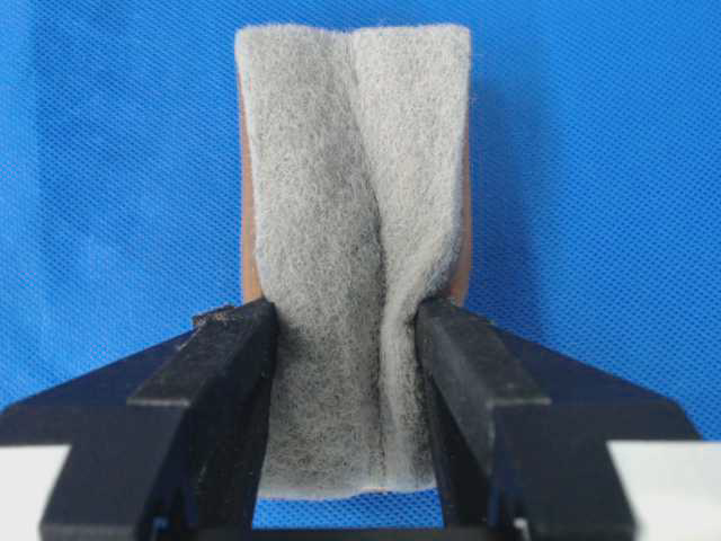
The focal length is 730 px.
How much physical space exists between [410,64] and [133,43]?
0.233 ft

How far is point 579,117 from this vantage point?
0.171 m

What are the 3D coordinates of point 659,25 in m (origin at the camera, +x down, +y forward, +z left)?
(-0.060, 0.173, -0.072)

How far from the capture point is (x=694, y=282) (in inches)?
6.49

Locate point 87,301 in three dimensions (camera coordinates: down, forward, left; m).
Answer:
(0.005, 0.171, 0.063)

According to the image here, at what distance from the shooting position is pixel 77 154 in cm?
17.5

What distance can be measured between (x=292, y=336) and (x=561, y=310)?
0.062 m

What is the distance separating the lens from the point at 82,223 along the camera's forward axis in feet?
0.568

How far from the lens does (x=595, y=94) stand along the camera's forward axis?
0.171m

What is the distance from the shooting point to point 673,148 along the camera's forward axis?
16.9 centimetres

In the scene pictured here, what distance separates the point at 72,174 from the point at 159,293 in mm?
36

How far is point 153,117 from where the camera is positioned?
0.175m

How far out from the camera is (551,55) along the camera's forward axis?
0.173 meters

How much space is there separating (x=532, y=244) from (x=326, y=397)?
0.194 feet

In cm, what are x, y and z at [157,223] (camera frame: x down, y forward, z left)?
(-1.3, 17.2, 4.7)

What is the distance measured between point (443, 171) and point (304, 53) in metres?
0.038

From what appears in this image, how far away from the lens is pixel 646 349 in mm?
164

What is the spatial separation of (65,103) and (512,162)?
0.354ft
